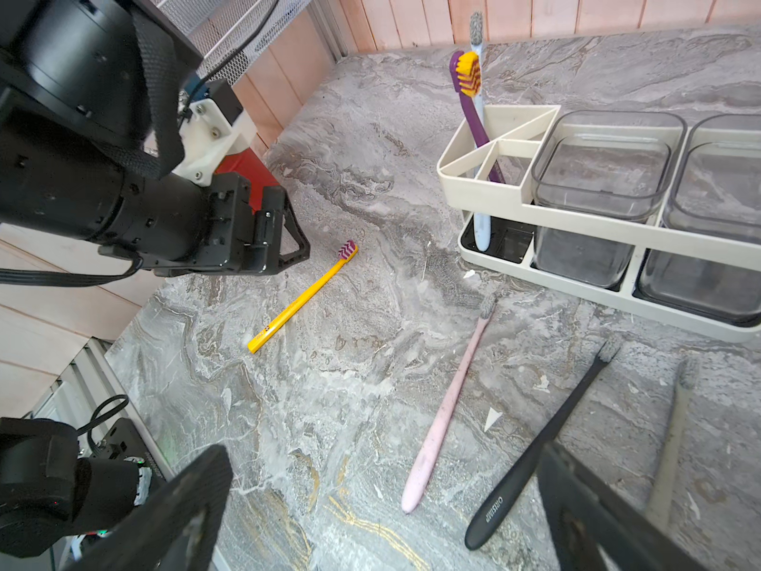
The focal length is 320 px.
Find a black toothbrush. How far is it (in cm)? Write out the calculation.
Location: (495, 508)
Edges: (468, 548), (613, 335)
Size in pixels = √((613 − 468)² + (548 − 335)²) = 258 px
Real size ≈ 18.6 cm
Distance = focal length × real size / size in pixels = 320 × 18.6 / 258 = 23.1 cm
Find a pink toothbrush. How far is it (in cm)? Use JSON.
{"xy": [425, 460], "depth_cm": 26.4}
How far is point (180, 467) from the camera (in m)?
0.36
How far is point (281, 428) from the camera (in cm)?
33.7
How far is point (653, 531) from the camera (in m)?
0.06
